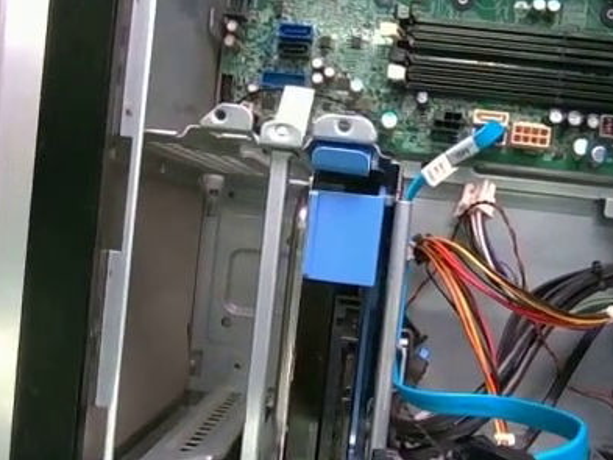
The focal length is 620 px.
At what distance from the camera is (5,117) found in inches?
14.34

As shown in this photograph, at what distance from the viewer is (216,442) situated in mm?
244

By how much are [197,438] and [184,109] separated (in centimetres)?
14.6

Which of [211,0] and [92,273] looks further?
[211,0]

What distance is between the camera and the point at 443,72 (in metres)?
0.312

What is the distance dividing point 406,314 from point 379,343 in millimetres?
148

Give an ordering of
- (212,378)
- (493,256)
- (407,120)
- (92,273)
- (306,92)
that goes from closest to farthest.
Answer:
(92,273)
(306,92)
(493,256)
(407,120)
(212,378)

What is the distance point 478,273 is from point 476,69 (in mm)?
111

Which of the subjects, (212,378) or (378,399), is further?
(212,378)

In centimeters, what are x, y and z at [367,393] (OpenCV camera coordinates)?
(1.9, 5.1, 18.8)

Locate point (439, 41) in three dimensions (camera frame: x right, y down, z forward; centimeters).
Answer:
(6.7, -9.6, 31.3)

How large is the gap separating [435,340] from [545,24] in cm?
17.5

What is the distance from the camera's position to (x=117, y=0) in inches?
6.82

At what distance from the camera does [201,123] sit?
18.5cm

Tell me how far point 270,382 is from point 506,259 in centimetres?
18.0

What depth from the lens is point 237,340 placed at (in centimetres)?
34.3

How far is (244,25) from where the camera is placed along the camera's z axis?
1.080 feet

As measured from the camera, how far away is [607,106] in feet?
0.990

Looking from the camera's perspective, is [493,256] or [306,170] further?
[493,256]

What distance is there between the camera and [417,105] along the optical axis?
0.314 metres

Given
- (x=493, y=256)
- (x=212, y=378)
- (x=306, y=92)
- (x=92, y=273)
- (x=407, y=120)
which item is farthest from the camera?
(x=212, y=378)

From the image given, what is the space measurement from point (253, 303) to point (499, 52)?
0.607ft

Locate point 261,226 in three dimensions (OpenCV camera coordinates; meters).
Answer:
(-0.024, -0.001, 0.342)
